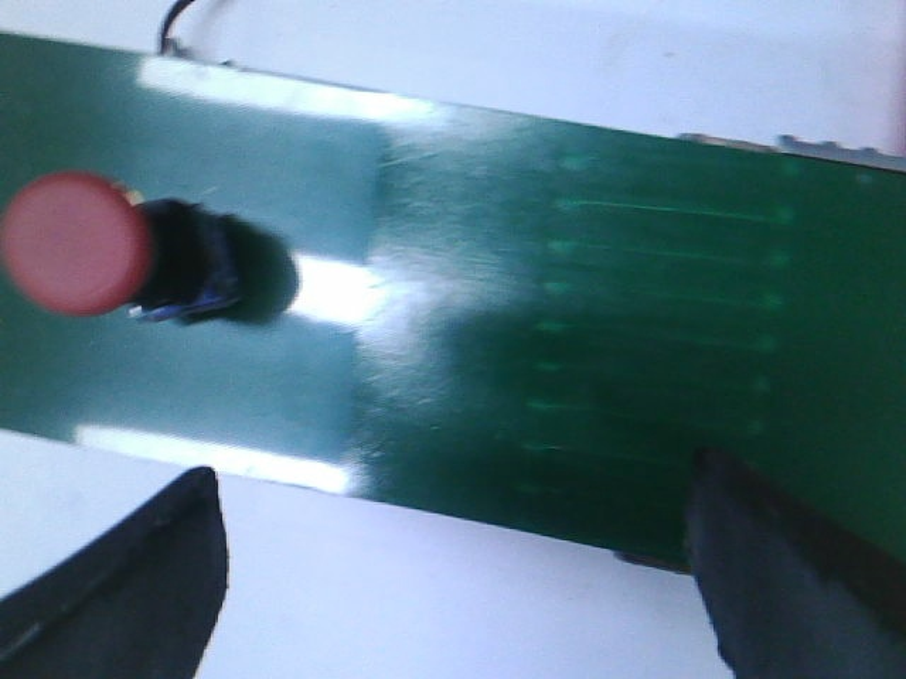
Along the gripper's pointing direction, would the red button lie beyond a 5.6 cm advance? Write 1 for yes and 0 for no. 1
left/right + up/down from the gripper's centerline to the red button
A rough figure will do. 10 cm to the left / 3 cm up
